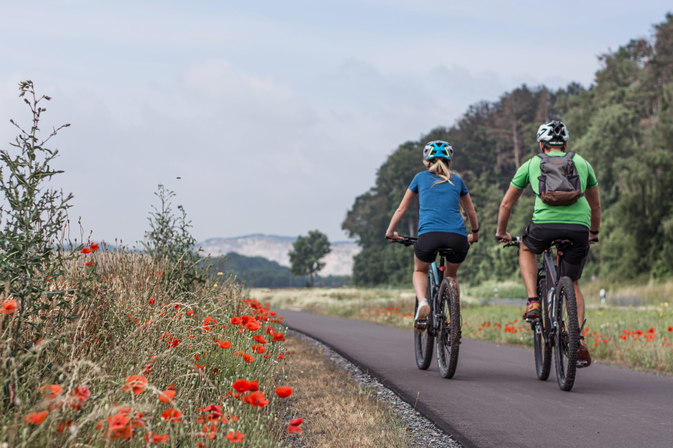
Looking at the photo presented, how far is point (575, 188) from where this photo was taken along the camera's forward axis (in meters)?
5.33

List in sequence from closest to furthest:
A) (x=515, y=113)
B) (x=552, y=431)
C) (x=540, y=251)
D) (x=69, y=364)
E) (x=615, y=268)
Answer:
1. (x=69, y=364)
2. (x=552, y=431)
3. (x=540, y=251)
4. (x=615, y=268)
5. (x=515, y=113)

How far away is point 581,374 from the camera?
6746 mm

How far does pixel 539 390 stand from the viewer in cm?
551

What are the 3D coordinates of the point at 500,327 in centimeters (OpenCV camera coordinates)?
(306, 193, 1145)

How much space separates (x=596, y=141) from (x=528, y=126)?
21.0 metres

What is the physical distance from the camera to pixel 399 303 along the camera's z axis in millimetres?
21453

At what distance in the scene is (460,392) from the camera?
5195 millimetres

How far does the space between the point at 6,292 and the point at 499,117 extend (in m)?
76.9

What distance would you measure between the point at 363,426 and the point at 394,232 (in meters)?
2.78

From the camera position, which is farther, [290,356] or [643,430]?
[290,356]

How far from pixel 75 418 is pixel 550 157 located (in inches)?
174

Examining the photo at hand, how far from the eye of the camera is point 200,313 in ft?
18.9

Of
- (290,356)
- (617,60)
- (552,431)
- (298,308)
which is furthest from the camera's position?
(617,60)

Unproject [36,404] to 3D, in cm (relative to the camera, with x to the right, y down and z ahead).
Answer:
(-126, 75, 257)

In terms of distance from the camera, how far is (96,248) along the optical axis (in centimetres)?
468

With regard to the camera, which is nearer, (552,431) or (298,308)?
(552,431)

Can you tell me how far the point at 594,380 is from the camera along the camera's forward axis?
20.7 ft

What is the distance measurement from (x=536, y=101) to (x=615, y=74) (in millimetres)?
15263

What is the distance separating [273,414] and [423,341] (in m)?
3.31

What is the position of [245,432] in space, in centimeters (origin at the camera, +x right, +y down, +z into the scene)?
(-45, 105, 308)

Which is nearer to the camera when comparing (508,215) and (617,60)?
(508,215)

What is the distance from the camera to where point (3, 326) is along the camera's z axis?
3.09 metres
